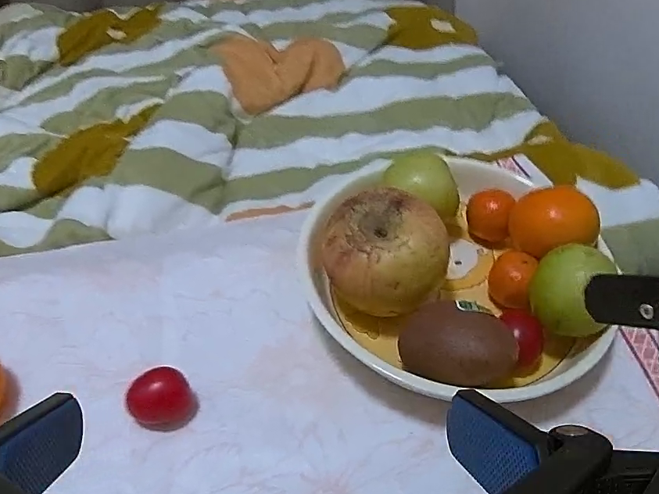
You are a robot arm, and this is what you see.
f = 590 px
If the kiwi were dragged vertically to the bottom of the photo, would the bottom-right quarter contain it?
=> yes
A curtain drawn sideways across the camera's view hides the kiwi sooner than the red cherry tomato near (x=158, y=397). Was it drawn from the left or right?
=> right
